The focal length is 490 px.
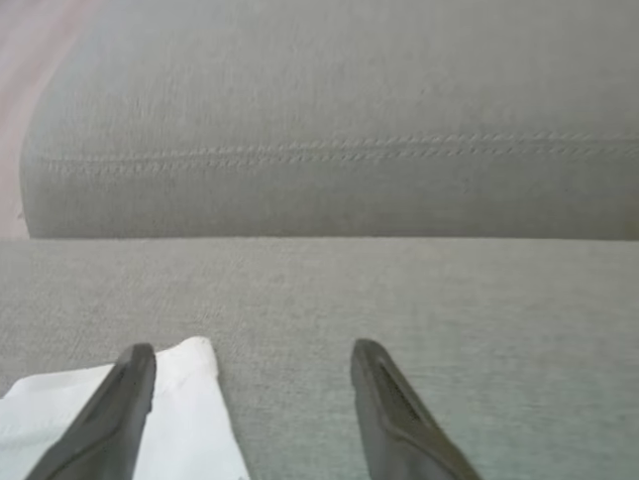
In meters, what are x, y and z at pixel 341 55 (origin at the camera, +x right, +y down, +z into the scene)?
(0.012, -0.118, 0.344)

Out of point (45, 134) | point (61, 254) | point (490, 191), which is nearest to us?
point (61, 254)

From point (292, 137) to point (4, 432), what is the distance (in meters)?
0.237

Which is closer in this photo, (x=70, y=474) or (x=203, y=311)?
(x=70, y=474)

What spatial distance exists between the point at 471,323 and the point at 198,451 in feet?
0.330

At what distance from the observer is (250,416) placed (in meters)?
0.147

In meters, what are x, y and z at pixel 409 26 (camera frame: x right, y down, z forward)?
(0.056, -0.136, 0.351)

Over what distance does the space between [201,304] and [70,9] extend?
1.557 metres

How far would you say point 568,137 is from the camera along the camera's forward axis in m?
0.305

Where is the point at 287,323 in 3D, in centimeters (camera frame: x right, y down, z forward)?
(-1.1, 3.0, 17.6)

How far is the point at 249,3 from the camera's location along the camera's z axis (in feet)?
1.287

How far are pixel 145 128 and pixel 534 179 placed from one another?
0.810ft

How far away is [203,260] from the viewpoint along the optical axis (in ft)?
0.680

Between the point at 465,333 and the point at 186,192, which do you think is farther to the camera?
the point at 186,192

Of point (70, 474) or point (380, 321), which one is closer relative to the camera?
point (70, 474)

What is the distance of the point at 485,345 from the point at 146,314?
12.2 centimetres

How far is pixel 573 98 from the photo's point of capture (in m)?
0.311

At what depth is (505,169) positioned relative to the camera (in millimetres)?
308

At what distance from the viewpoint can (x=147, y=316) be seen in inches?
7.12

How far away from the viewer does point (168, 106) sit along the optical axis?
342mm

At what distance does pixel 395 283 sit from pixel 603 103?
0.196 metres

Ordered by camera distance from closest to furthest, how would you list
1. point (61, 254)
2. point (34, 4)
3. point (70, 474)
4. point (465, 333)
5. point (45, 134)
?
point (70, 474)
point (465, 333)
point (61, 254)
point (45, 134)
point (34, 4)

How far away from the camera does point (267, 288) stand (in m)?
0.192
